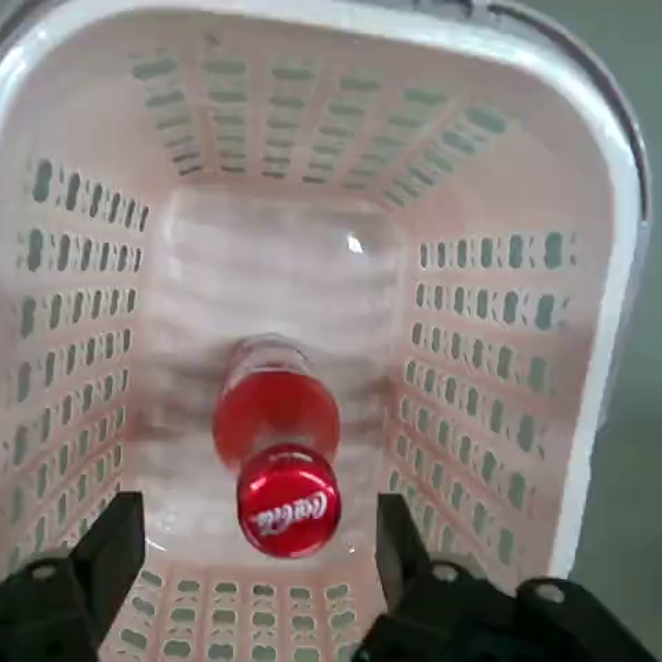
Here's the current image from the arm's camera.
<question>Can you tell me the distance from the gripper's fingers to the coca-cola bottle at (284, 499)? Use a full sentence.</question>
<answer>From the fingertips, the distance to the coca-cola bottle at (284, 499) comes to 0.019 meters.</answer>
